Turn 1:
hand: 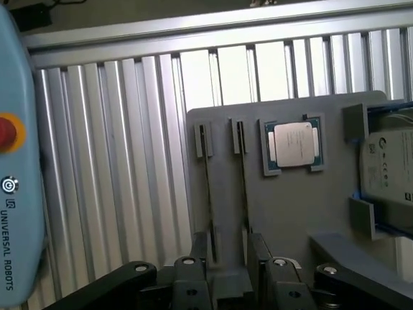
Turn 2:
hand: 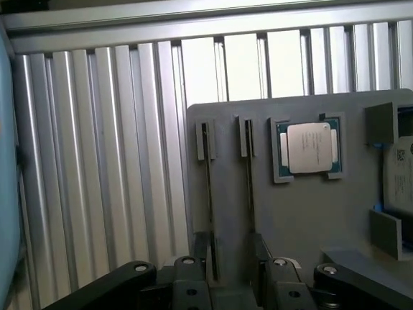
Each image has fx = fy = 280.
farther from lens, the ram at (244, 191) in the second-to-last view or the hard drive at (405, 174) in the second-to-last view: the ram
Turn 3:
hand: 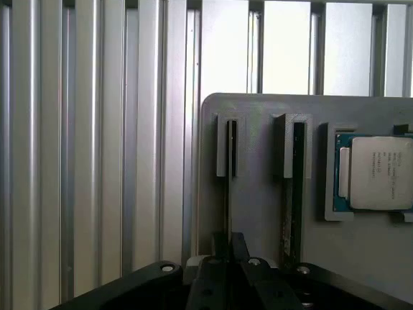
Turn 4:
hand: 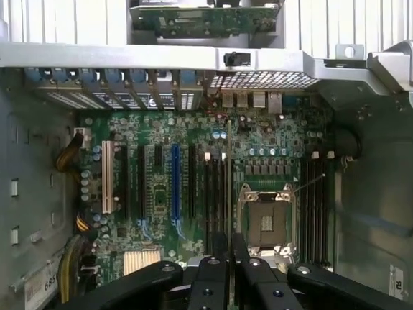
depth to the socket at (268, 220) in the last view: 35.8 cm
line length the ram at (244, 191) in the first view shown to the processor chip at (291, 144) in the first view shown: 6.7 cm
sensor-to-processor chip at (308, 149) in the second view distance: 24.4 cm
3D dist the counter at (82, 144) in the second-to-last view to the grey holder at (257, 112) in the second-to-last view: 11.4 cm
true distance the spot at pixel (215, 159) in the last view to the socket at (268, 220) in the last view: 10.3 cm
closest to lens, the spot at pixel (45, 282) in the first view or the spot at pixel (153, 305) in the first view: the spot at pixel (153, 305) in the first view
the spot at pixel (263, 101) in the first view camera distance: 29.6 cm
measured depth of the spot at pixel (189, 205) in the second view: 26.9 cm
